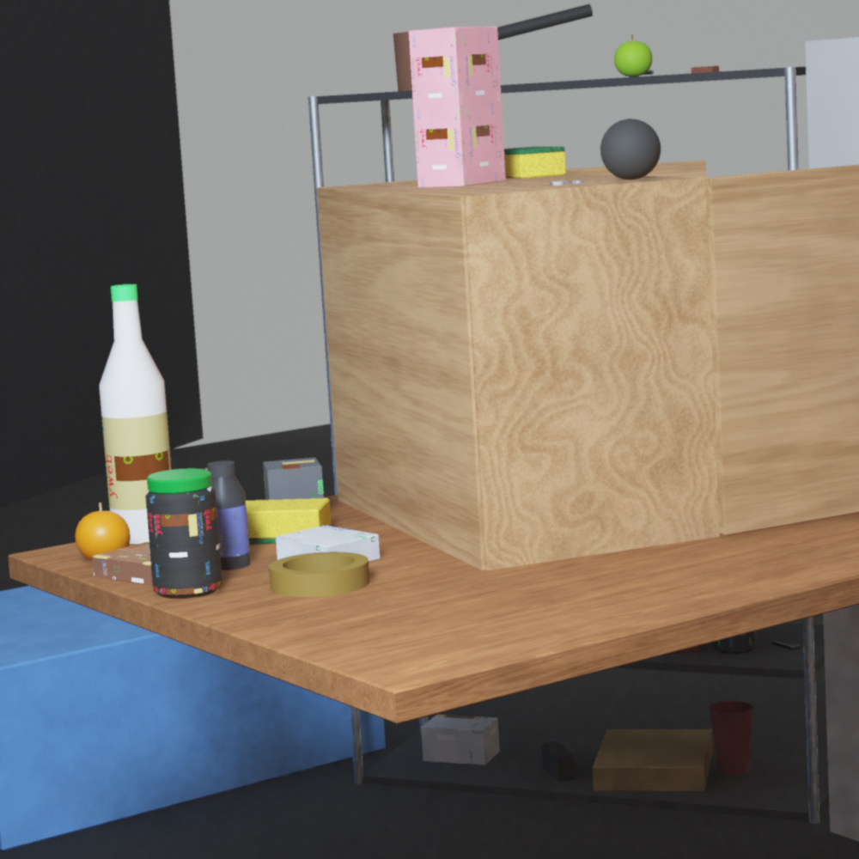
Please determine how far apart the point at column 708, row 487 and the jar at column 183, row 533 are. Roughly is fine. Write numbers in words.

two feet

Find the distance between the point at column 255, row 493 and the point at column 517, row 214. Roughly is fine. Write numbers in words.

fourteen feet

Check: the bottle at column 230, row 516 nearer than 14 feet to camera? Answer yes or no.

yes

Which of these two is further from the camera: the point at column 112, row 244, the point at column 517, row 214?

the point at column 112, row 244

If I'm looking through this camera, how far away is the jar at column 183, row 533? Roughly is fine. Write numbers in words.

seven feet

